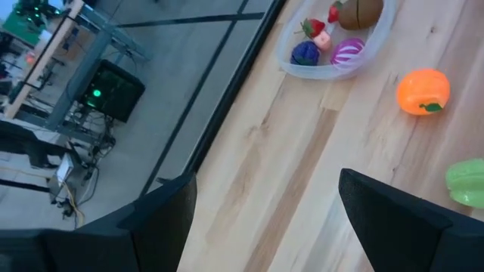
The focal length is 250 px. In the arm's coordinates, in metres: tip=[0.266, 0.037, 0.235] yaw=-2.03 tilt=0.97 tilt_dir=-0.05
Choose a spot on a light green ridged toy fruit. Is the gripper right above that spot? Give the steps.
Light green ridged toy fruit: pixel (464, 177)
Going straight down, the gripper lands at: (359, 240)
Offset right in the picture ~ 0.115 m
Offset up in the picture ~ 0.047 m
Picture right, in the arm's axes = (cos(yaw), sin(yaw)) = (cos(-2.03), sin(-2.03)) = (-0.443, -0.896)
Picture up, in the arm's axes = (-sin(yaw), cos(yaw)) = (0.896, -0.443)
Move = offset right * picture right + offset up * picture up = 0.115 * (-0.443, -0.896) + 0.047 * (0.896, -0.443) = (-0.009, -0.124) m
New position = tip + move = (0.266, 0.037) + (-0.009, -0.124) = (0.257, -0.087) m
Length of the move = sqrt((-0.009)**2 + (-0.124)**2) = 0.124 m
Lined up (within 0.02 m)? 0.124 >= 0.02, so no
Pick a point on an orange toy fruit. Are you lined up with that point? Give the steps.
Orange toy fruit: pixel (424, 87)
Going straight down, the gripper lands at: (359, 240)
Offset right in the picture ~ 0.113 m
Offset up in the picture ~ 0.151 m
Picture right, in the arm's axes = (cos(yaw), sin(yaw)) = (cos(-2.03), sin(-2.03)) = (-0.443, -0.896)
Picture up, in the arm's axes = (-sin(yaw), cos(yaw)) = (0.896, -0.443)
Move = offset right * picture right + offset up * picture up = 0.113 * (-0.443, -0.896) + 0.151 * (0.896, -0.443) = (0.085, -0.168) m
New position = tip + move = (0.266, 0.037) + (0.085, -0.168) = (0.351, -0.131) m
Length of the move = sqrt(0.085**2 + (-0.168)**2) = 0.188 m
Lined up (within 0.02 m)? 0.188 >= 0.02, so no
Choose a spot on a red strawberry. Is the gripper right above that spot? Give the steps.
Red strawberry: pixel (313, 26)
Going straight down, the gripper lands at: (359, 240)
Offset right in the picture ~ 0.008 m, after correcting for the viewing angle (in raw pixels, the point is left of the landing spot)
Offset up in the picture ~ 0.349 m
Picture right, in the arm's axes = (cos(yaw), sin(yaw)) = (cos(-2.03), sin(-2.03)) = (-0.443, -0.896)
Picture up, in the arm's axes = (-sin(yaw), cos(yaw)) = (0.896, -0.443)
Move = offset right * picture right + offset up * picture up = 0.008 * (-0.443, -0.896) + 0.349 * (0.896, -0.443) = (0.309, -0.162) m
New position = tip + move = (0.266, 0.037) + (0.309, -0.162) = (0.575, -0.125) m
Length of the move = sqrt(0.309**2 + (-0.162)**2) = 0.349 m
Lined up (within 0.02 m)? 0.349 >= 0.02, so no
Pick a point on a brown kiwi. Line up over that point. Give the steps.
Brown kiwi: pixel (360, 11)
Going straight down, the gripper lands at: (359, 240)
Offset right in the picture ~ 0.081 m
Offset up in the picture ~ 0.309 m
Picture right, in the arm's axes = (cos(yaw), sin(yaw)) = (cos(-2.03), sin(-2.03)) = (-0.443, -0.896)
Picture up, in the arm's axes = (-sin(yaw), cos(yaw)) = (0.896, -0.443)
Move = offset right * picture right + offset up * picture up = 0.081 * (-0.443, -0.896) + 0.309 * (0.896, -0.443) = (0.241, -0.209) m
New position = tip + move = (0.266, 0.037) + (0.241, -0.209) = (0.507, -0.172) m
Length of the move = sqrt(0.241**2 + (-0.209)**2) = 0.319 m
Lined up to begin with (within 0.02 m)? 0.319 >= 0.02, so no
